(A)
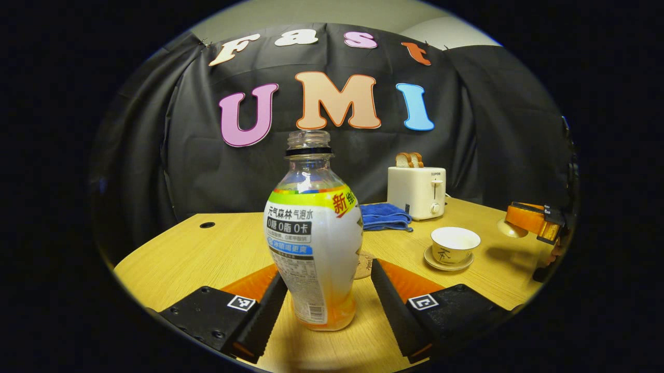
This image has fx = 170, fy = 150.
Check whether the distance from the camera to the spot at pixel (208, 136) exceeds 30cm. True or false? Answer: true
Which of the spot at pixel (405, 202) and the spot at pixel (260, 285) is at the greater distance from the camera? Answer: the spot at pixel (405, 202)
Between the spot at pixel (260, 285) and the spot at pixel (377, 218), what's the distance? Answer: 38.8cm
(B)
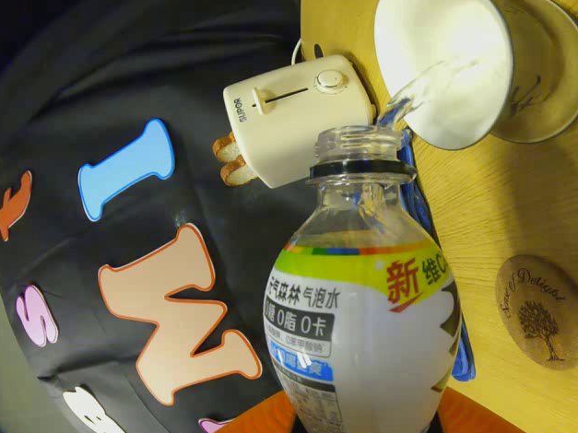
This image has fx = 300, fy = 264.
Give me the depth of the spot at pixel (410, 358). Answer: 6.0cm
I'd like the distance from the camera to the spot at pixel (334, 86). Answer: 31.5cm
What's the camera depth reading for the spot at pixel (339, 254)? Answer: 7.5cm
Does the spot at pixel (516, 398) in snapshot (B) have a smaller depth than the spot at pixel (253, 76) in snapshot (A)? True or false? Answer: true
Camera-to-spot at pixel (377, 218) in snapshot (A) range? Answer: 43.8cm
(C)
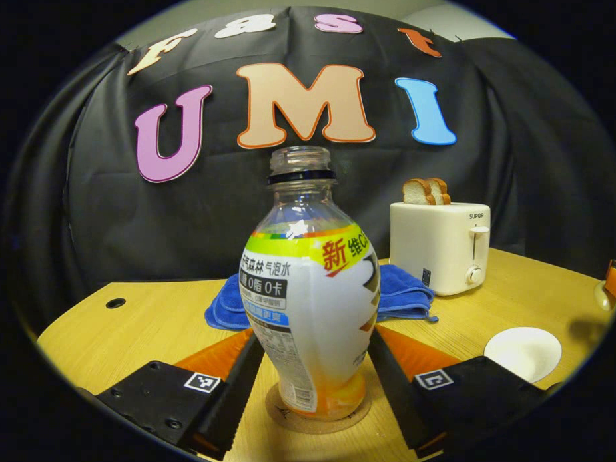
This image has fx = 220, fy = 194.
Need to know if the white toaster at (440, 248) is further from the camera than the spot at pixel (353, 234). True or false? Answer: true
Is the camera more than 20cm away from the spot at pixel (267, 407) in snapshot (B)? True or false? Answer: false
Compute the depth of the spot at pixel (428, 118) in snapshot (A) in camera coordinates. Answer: 76.3cm
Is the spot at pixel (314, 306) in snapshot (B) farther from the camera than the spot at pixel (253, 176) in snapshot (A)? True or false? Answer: false
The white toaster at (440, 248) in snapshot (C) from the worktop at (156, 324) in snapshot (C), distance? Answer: 55.4cm
